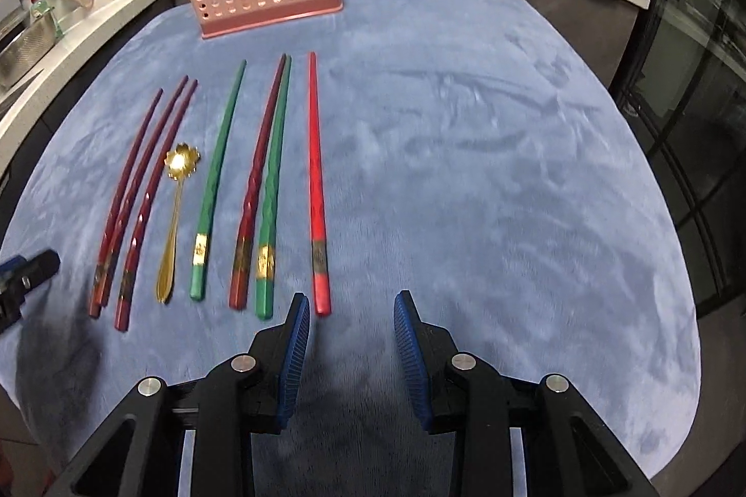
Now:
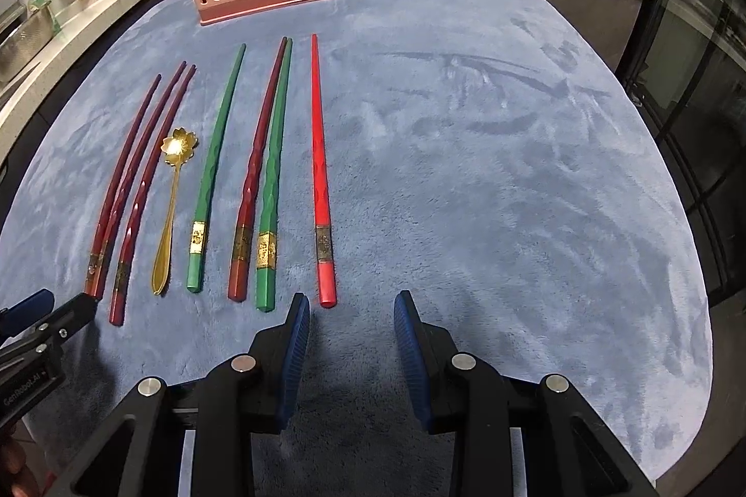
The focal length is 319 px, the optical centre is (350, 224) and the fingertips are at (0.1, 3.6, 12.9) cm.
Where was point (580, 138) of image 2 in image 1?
[568, 154]
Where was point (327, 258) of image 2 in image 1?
[322, 271]
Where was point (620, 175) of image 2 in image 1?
[607, 190]
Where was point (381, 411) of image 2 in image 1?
[371, 414]
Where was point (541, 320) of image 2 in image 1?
[525, 329]
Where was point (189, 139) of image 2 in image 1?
[191, 155]
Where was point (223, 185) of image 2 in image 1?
[224, 199]
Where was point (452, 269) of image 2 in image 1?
[440, 281]
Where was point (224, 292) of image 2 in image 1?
[225, 301]
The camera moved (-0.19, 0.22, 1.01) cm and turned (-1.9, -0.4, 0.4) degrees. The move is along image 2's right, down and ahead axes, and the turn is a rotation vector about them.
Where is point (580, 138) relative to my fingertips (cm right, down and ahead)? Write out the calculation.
Match in image 1: (568, 154)
Lens distortion: too large to triangulate
Estimated depth ≈ 17.4 cm
Right of the camera ≈ 16.1 cm
Down from the camera ≈ -6.0 cm
From the fingertips = (right, down, depth) - fingertips = (16.1, -6.0, 17.4) - (0.1, 3.6, 12.9) = (16.0, -9.6, 4.5) cm
Would closing now pinch that exact spot? no
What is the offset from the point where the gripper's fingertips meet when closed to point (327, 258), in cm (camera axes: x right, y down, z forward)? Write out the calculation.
Match in image 1: (322, 271)
Lens distortion: small
Corrected for the turn = (322, 271) rotated by (1.9, 0.4, -0.4) degrees = (325, 260)
Shift in x = 325 - 327 = -2 px, too small to triangulate
Estimated depth ≈ 14.9 cm
Right of the camera = (x - centre x) * depth / focal length = (327 - 350) * 14.9 / 319 = -1.1 cm
Down from the camera = (y - centre y) * depth / focal length = (258 - 224) * 14.9 / 319 = 1.6 cm
From the fingertips = (right, down, depth) - fingertips = (-1.1, 1.6, 14.9) - (0.1, 3.6, 12.9) = (-1.2, -2.0, 2.0) cm
Would closing now pinch that exact spot? no
